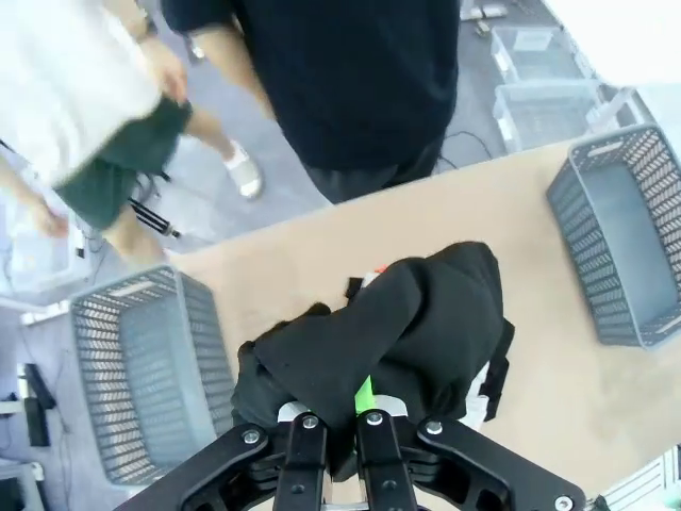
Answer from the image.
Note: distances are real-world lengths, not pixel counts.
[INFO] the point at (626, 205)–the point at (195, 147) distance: 68 inches
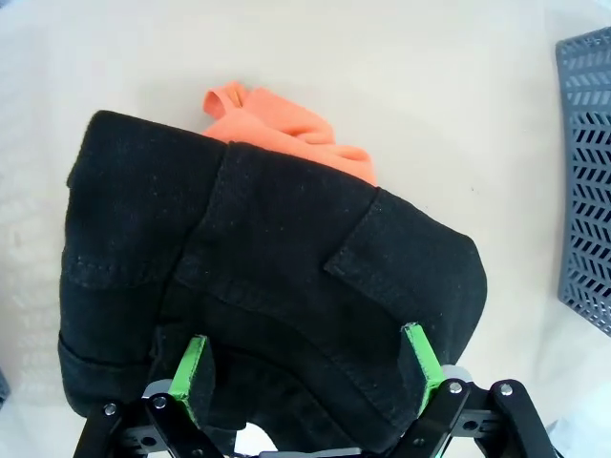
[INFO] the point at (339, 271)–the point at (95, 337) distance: 4 inches
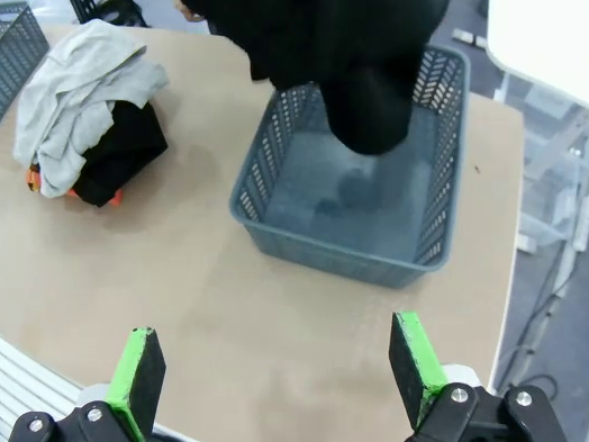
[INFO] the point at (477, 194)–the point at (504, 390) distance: 41 inches
